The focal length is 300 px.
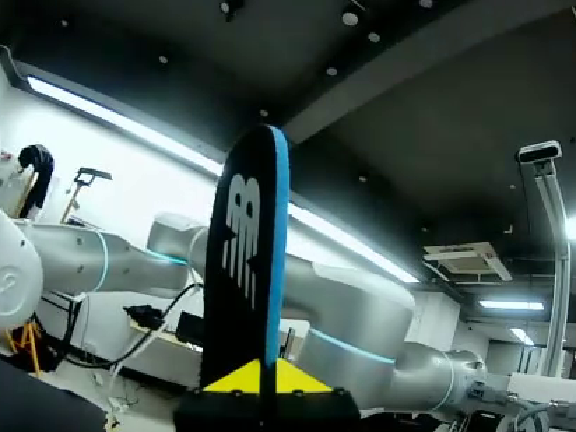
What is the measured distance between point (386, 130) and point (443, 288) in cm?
303.2

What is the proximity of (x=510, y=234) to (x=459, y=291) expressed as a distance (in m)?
1.637

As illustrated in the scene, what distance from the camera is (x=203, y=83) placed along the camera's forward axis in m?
2.883

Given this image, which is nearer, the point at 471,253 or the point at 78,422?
the point at 78,422

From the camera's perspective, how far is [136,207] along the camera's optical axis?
9.029 feet

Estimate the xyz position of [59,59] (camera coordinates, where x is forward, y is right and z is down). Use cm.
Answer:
(224.6, -250.3, -193.5)

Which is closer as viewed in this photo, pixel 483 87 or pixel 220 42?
pixel 483 87

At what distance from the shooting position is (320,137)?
10.718 feet

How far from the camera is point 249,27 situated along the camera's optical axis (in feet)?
6.857

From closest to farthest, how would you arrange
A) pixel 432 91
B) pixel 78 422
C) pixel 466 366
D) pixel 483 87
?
pixel 466 366, pixel 78 422, pixel 483 87, pixel 432 91

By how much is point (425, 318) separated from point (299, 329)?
2391 mm

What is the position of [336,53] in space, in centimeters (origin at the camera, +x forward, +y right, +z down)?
(209.6, 40.3, -131.3)

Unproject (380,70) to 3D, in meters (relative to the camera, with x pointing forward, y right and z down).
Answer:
(1.728, 0.624, -0.980)

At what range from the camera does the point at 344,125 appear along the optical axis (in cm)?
296.1

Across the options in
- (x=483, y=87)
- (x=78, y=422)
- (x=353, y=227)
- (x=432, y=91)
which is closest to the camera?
(x=78, y=422)

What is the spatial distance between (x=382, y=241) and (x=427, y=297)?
1559 millimetres

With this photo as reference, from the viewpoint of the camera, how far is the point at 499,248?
3091 millimetres

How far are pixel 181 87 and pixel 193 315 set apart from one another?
246.8 cm

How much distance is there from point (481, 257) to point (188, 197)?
3.463m

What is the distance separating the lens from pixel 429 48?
139.2 cm

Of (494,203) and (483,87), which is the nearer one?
(483,87)

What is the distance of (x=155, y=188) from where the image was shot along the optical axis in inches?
113.87

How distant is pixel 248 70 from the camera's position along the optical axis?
2574 millimetres
